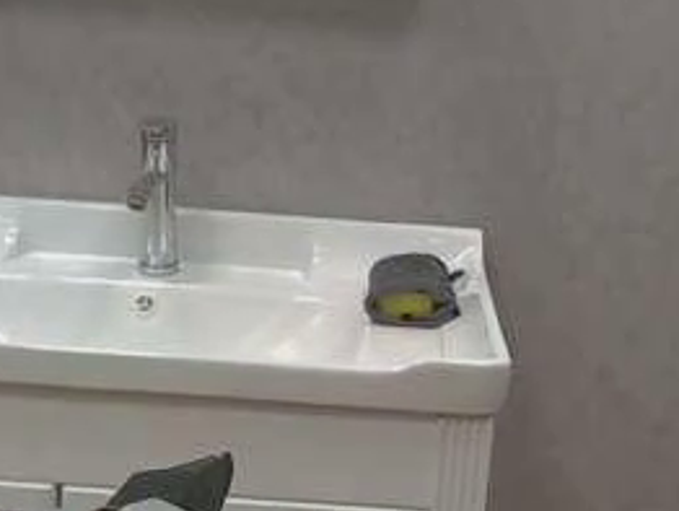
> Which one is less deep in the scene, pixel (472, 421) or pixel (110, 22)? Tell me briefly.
pixel (472, 421)
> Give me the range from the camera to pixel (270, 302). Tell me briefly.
Estimated at 1.22 metres.
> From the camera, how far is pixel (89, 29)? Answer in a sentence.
I'd say 1.30 metres.
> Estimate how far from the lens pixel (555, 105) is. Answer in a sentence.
The camera is 1.28 metres from pixel (555, 105).
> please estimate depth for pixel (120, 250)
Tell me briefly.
Looks like 1.33 metres.
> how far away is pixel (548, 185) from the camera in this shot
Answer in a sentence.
The depth is 1.31 metres.
